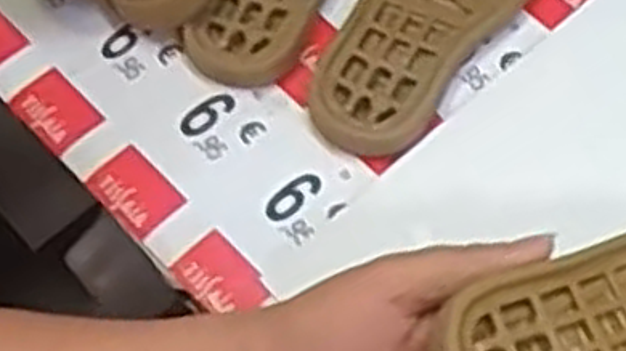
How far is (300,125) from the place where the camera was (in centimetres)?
49.8

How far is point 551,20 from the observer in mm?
510

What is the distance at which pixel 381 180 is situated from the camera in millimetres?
478

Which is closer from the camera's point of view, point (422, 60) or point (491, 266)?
point (491, 266)

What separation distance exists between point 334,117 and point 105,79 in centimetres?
11.1

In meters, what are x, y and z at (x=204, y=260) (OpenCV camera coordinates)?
(-0.045, 0.036, 0.474)

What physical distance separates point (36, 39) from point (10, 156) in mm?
577

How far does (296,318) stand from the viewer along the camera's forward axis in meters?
0.405

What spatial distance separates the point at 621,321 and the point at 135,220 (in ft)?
0.681

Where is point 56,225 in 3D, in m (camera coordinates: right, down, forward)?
(-0.271, 0.053, 1.206)

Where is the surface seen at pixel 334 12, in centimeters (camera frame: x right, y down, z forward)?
(1.0, -7.7, 52.8)

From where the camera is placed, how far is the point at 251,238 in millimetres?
474

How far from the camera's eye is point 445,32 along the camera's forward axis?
503 mm

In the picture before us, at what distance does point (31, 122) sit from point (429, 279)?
0.702ft

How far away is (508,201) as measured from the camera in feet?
1.545

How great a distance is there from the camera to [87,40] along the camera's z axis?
0.525 meters

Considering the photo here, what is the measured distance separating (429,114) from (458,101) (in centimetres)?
1.6

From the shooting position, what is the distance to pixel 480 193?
0.473 meters

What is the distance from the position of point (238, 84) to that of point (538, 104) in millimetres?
134
